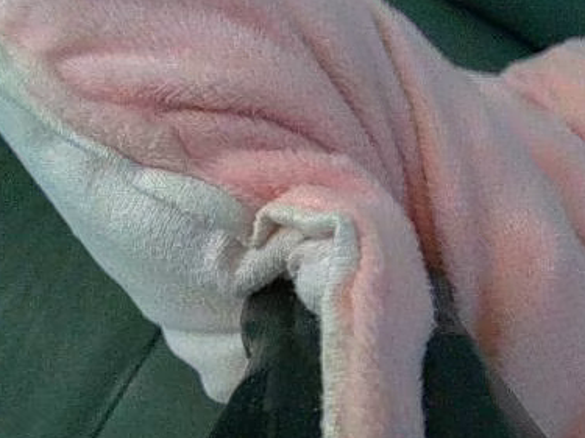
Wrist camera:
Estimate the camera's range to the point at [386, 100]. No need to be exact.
approximately 11 cm
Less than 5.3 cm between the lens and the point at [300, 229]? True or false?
false
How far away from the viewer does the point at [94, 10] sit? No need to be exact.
approximately 9 cm
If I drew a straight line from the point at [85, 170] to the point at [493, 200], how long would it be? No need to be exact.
approximately 6 cm
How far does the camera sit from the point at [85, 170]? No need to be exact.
approximately 9 cm
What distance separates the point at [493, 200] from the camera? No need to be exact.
approximately 10 cm
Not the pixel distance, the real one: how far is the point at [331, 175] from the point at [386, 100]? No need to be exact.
approximately 3 cm
